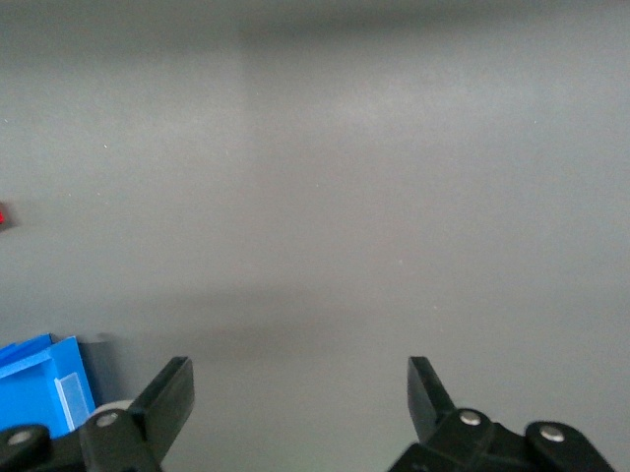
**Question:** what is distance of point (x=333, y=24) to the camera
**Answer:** 500 millimeters.

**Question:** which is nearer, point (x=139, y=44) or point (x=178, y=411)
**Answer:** Point (x=178, y=411).

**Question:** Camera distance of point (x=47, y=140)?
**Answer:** 544 millimeters.

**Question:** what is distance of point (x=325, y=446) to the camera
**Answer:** 601 millimeters.

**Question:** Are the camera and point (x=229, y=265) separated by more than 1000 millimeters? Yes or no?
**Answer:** No.

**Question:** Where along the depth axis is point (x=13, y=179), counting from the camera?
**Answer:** 557 millimeters.

